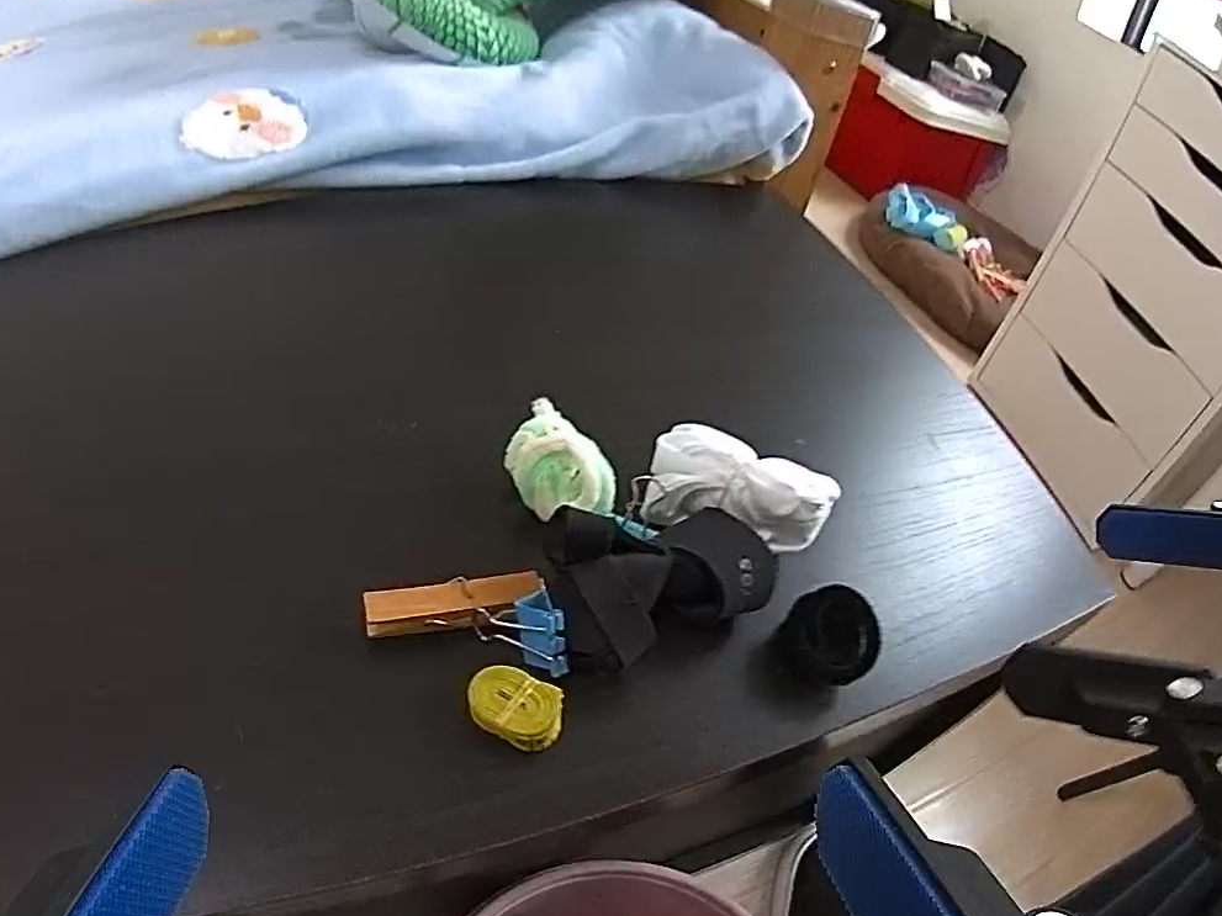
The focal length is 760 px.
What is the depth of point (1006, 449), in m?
0.363
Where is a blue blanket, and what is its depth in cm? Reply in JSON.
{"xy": [11, 125], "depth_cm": 39.9}
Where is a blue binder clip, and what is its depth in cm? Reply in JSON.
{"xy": [538, 630], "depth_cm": 23.8}
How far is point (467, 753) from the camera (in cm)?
23.3
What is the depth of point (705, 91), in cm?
46.5
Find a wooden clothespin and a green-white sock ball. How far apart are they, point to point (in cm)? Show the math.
Wooden clothespin: at (449, 605), depth ≈ 24.9 cm
Green-white sock ball: at (560, 466), depth ≈ 26.8 cm
Difference across the image ≈ 6.1 cm
Depth difference = 26.8 − 24.9 = 1.9 cm
Total distance = √(difference across the image² + depth difference²) = √(6.1² + 1.9²) = 6.4 cm
